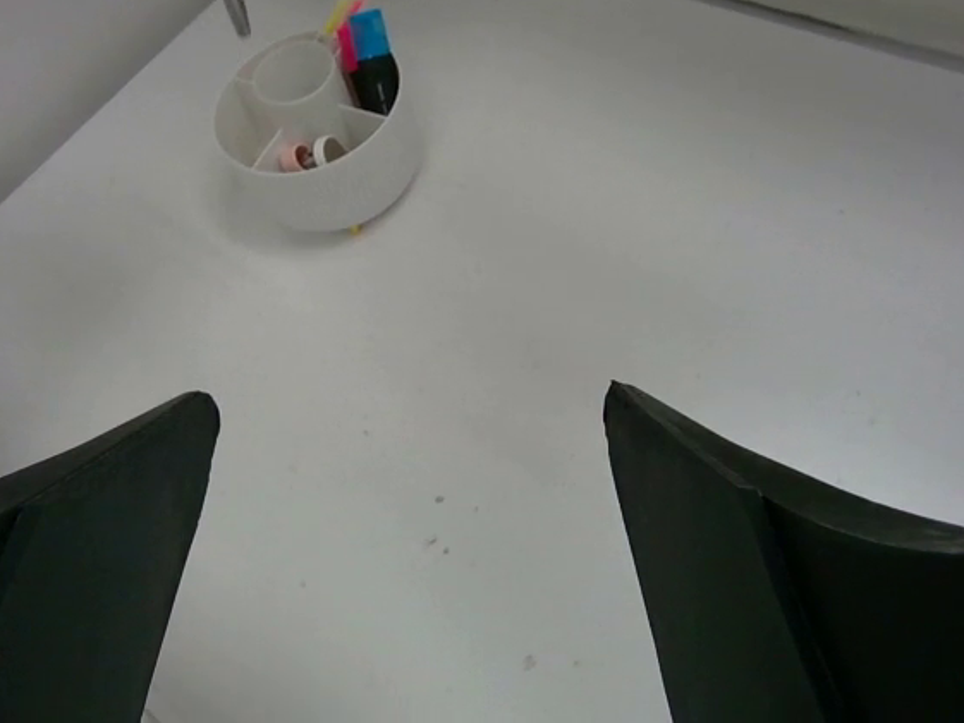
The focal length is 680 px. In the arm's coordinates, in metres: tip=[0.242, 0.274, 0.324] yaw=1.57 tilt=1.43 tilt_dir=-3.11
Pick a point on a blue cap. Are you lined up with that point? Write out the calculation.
Blue cap: at (370, 35)
Where the gripper would land, going straight down: (523, 609)
Error right in the image ≈ -0.071 m
Error up in the image ≈ 0.368 m
Image right, in the arm's axes = (cos(yaw), sin(yaw)) = (cos(1.57), sin(1.57)) = (0.001, 1.000)
Image up, in the arm's axes = (-sin(yaw), cos(yaw)) = (-1.000, 0.001)
Move = error right × image right + error up × image up = -0.071 × (0.001, 1.000) + 0.368 × (-1.000, 0.001) = (-0.368, -0.071) m
Target = tip + move = (0.242, 0.274) + (-0.368, -0.071) = (-0.126, 0.203) m
Length of the move = √((-0.368)² + (-0.071)²) = 0.375 m
Lined up (within 0.02 m)? 0.375 ≥ 0.02, so no
